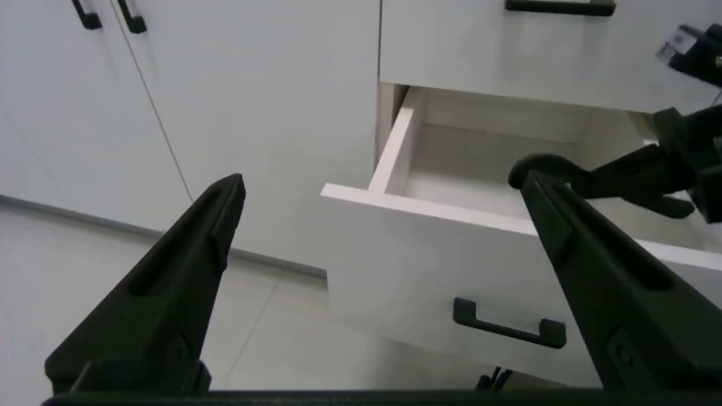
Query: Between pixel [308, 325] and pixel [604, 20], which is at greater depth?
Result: pixel [308, 325]
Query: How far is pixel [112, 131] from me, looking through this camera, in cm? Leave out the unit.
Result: 65.9
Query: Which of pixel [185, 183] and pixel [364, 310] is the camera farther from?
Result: pixel [185, 183]
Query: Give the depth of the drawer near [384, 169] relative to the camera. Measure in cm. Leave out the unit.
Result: 40.8
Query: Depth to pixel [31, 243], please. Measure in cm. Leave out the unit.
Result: 91.1
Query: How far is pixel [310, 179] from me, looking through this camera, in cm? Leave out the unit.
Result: 61.1
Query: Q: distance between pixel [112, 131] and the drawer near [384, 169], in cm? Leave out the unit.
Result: 54.1
